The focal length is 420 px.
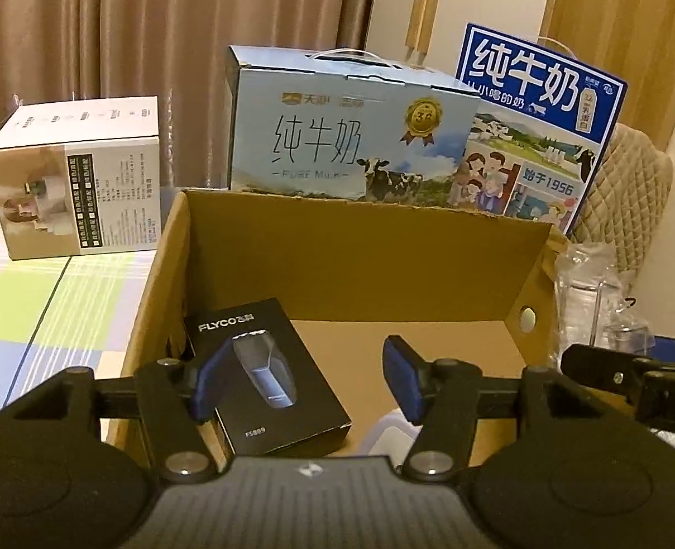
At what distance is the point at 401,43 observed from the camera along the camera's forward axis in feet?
3.020

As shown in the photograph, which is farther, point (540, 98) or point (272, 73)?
point (540, 98)

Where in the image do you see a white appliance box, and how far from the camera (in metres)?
(81, 178), 0.331 metres

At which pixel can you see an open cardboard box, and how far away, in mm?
(360, 257), 342 mm

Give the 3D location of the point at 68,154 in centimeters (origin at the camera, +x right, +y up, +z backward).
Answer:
(-24.4, 10.6, -31.1)

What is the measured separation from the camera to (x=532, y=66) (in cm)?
42.8

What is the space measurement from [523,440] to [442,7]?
0.897 meters

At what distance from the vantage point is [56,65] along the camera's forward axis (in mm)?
984

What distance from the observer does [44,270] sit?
353 millimetres

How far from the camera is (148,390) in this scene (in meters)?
0.085

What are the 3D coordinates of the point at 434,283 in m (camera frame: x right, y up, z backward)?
(0.089, -0.009, -0.377)

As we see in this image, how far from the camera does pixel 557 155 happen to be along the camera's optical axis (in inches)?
18.83

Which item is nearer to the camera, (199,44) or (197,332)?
(197,332)

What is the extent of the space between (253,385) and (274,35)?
1167 millimetres

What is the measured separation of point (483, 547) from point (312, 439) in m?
0.216

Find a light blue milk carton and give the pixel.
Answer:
(349, 139)

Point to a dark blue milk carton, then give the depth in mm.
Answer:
(533, 128), 471 mm

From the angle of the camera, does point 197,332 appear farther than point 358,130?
No

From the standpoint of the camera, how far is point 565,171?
485 millimetres

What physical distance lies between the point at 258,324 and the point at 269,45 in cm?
111.0

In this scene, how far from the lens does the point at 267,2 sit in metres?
1.038

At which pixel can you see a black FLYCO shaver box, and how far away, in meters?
[265, 368], 0.279 meters
